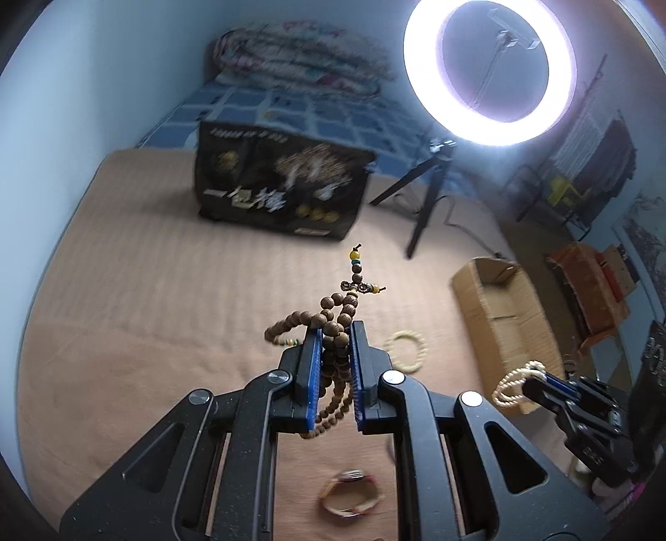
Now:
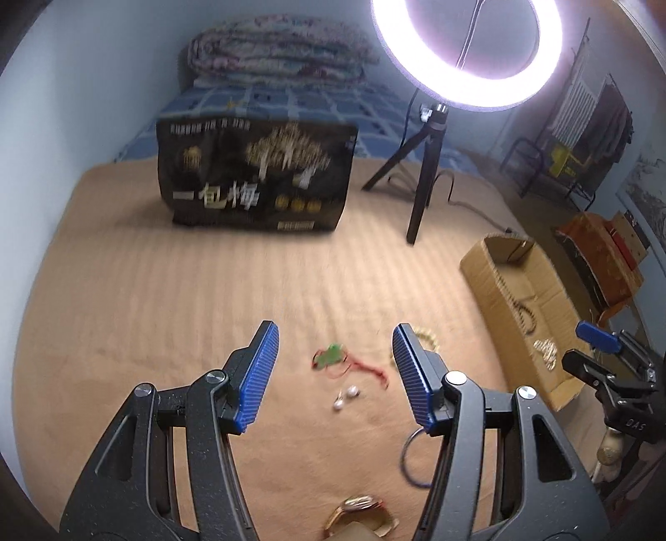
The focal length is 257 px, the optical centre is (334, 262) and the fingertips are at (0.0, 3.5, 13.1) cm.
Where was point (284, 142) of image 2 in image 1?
[313, 159]
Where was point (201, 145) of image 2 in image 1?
[238, 150]
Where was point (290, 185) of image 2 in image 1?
[311, 196]
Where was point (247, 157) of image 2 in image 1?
[278, 167]
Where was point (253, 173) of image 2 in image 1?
[280, 182]
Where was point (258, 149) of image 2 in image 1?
[289, 161]
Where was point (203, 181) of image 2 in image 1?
[235, 183]
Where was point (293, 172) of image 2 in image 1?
[316, 185]
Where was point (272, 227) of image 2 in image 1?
[290, 230]
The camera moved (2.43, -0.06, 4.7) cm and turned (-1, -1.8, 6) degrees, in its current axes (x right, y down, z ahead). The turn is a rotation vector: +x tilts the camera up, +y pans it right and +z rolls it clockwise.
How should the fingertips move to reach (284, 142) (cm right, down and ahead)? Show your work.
Same point in image 1: (313, 159)
Lens distortion: too large to triangulate
Estimated depth ≈ 25.5 cm
Right of the camera ≈ -5.4 cm
Down from the camera ≈ -13.0 cm
From the fingertips = (right, down, depth) - fingertips = (-5.4, -13.0, 25.5) - (0.0, 3.5, 13.1) = (-5.4, -16.5, 12.4) cm
Between the fingers? no
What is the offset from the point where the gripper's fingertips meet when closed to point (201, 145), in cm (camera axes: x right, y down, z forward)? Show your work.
Same point in image 1: (238, 150)
Lens distortion: too large to triangulate
Estimated depth ≈ 23.9 cm
Right of the camera ≈ -14.9 cm
Down from the camera ≈ -13.2 cm
From the fingertips = (right, down, depth) - fingertips = (-14.9, -13.2, 23.9) - (0.0, 3.5, 13.1) = (-14.9, -16.7, 10.8) cm
Between the fingers? no
